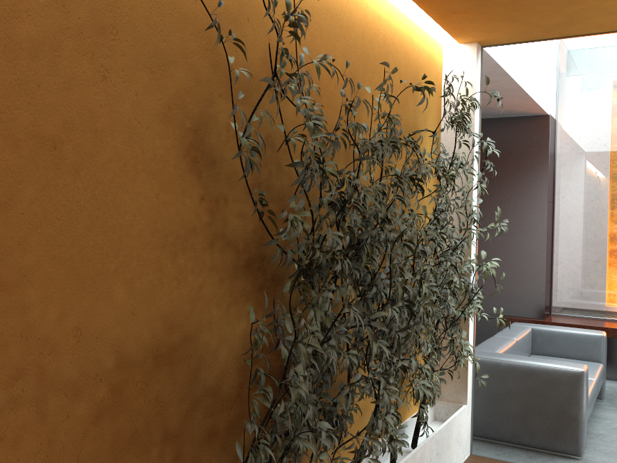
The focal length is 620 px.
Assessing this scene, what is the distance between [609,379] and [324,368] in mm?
5821

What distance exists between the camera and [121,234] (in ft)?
6.21

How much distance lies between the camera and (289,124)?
2.70 m

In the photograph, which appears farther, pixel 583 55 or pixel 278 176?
pixel 583 55

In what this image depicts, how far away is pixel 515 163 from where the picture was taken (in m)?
7.31

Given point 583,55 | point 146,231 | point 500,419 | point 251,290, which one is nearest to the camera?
point 146,231

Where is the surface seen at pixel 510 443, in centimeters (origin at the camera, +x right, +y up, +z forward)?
(155, -163, 472)

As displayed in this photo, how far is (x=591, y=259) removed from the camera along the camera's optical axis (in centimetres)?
734

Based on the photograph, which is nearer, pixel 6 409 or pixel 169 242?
pixel 6 409

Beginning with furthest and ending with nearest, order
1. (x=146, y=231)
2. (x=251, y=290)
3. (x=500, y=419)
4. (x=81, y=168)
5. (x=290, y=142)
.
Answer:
(x=500, y=419)
(x=290, y=142)
(x=251, y=290)
(x=146, y=231)
(x=81, y=168)

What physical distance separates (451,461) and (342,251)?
88.7 inches

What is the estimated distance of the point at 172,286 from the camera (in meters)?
2.09

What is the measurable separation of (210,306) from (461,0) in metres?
2.42

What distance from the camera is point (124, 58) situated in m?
1.88

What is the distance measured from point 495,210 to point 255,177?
5537mm

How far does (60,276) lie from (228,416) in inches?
38.3

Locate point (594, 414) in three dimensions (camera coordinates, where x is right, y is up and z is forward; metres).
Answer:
(2.59, -1.66, 5.56)

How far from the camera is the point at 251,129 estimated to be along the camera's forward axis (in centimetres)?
214

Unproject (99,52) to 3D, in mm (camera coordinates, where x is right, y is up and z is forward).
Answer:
(-607, 519, 1794)

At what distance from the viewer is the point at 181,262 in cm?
213

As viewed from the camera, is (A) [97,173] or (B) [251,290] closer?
(A) [97,173]

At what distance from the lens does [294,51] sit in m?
2.72

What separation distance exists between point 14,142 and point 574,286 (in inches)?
281
